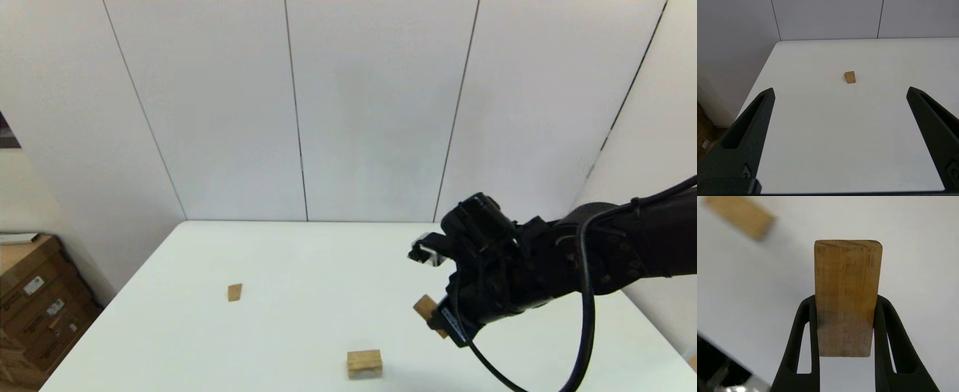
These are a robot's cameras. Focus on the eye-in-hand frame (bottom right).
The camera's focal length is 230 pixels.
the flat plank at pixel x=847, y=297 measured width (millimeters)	32
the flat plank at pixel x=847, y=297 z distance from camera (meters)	0.118
